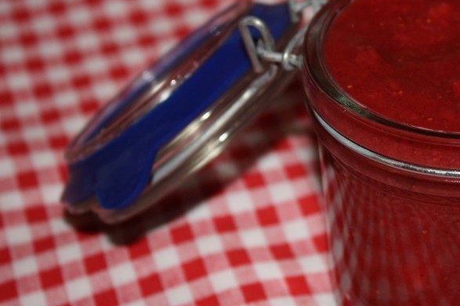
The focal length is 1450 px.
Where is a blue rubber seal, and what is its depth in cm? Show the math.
Pixel: (166, 117)
Opposite edges: (68, 204), (285, 4)
Span in the image = √((285 - 68)² + (204 - 4)²) = 295 px
Physical span ≈ 8.6 cm
Depth = focal length × physical span / span in the image = 1450 × 8.6 / 295 = 42.3 cm
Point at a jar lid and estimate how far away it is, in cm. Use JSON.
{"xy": [187, 105], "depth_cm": 41.6}
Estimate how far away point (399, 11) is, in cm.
40.8
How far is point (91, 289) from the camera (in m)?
0.462
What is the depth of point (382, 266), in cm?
40.1
